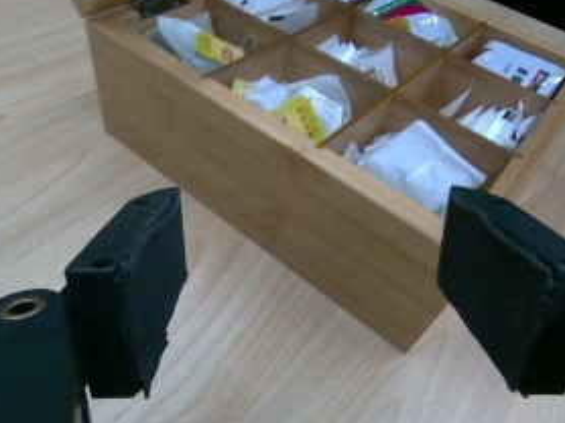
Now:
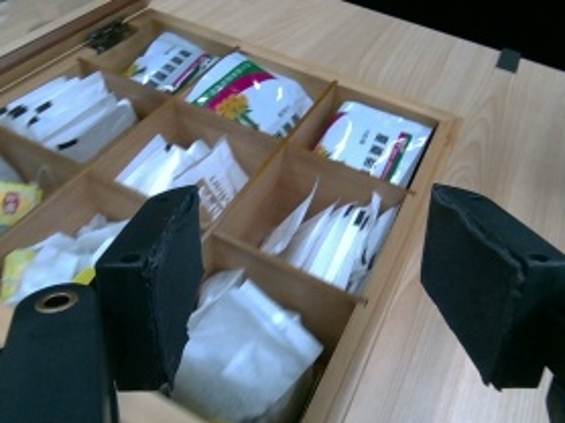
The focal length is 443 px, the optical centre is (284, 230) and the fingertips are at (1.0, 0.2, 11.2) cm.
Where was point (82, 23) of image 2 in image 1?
out of view
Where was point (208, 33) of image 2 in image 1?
out of view
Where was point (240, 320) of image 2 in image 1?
[424, 144]
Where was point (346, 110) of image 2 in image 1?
[491, 47]
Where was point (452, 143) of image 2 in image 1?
out of view
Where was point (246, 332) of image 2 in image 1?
[428, 153]
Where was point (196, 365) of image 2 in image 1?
[383, 171]
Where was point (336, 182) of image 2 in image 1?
[486, 88]
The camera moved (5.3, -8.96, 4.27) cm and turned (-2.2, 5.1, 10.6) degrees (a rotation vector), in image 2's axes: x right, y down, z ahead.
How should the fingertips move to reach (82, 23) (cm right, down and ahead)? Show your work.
In image 1: out of view, so can't triangulate
Depth ≈ 25.9 cm
Right of the camera ≈ -12.0 cm
Down from the camera ≈ -12.2 cm
Offset = (right, down, depth) − fingertips = (-12.0, -12.2, 25.9) − (1.0, 0.2, 11.2) = (-13.0, -12.4, 14.7) cm
Between the fingers? no
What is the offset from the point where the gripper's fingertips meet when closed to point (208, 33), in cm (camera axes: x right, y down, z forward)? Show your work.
In image 1: out of view, so can't triangulate
Depth ≈ 29.7 cm
Right of the camera = (x − centre x) × depth / focal length = (208 − 284) × 29.7 / 443 = -5.1 cm
Down from the camera = (y − centre y) × depth / focal length = (33 − 230) × 29.7 / 443 = -13.2 cm
Offset = (right, down, depth) − fingertips = (-5.1, -13.2, 29.7) − (1.0, 0.2, 11.2) = (-6.1, -13.4, 18.5) cm
Between the fingers? no
